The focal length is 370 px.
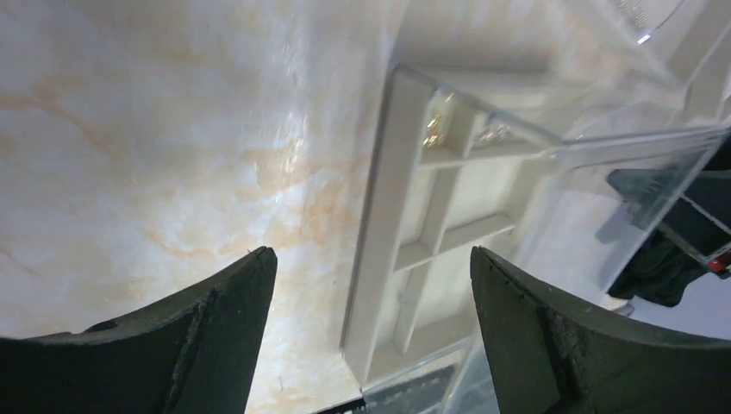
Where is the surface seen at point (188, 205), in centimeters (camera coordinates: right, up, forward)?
(-8.6, 0.1, 17.4)

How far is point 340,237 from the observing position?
0.236m

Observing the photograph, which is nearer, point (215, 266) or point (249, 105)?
point (249, 105)

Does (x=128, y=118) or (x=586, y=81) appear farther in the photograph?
(x=586, y=81)

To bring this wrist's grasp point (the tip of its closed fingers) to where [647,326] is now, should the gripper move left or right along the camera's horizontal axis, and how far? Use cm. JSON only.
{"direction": "right", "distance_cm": 5.4}

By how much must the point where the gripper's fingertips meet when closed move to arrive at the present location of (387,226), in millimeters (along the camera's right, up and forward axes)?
(9, 8, 68)

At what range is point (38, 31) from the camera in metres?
0.118

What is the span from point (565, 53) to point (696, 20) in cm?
15.4

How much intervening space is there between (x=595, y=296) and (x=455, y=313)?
0.382 meters

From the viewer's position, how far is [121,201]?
158 mm

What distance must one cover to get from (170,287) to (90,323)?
38 mm

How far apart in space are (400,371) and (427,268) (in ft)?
0.291

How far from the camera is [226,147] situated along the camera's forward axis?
169mm

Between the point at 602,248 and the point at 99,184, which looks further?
the point at 602,248

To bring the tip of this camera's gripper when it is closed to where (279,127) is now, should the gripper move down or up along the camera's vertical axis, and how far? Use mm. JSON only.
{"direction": "up", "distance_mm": 57}

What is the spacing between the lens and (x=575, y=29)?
24.5cm

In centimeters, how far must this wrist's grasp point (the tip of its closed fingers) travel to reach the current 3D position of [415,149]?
6.3

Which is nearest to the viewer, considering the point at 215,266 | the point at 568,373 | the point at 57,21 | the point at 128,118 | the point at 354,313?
the point at 568,373

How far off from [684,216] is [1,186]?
38.5 cm

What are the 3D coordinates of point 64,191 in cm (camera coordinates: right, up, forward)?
(-12.1, 0.6, 14.5)

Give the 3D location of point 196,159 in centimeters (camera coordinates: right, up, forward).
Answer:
(-7.8, 2.1, 16.5)

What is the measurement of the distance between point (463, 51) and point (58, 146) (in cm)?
19.3

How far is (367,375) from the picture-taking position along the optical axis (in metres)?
0.276

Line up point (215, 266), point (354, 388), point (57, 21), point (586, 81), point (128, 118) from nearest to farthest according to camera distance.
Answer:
point (57, 21) → point (128, 118) → point (215, 266) → point (586, 81) → point (354, 388)

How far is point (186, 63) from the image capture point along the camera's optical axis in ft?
0.470

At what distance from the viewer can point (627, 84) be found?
314mm

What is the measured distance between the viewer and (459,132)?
0.705 feet
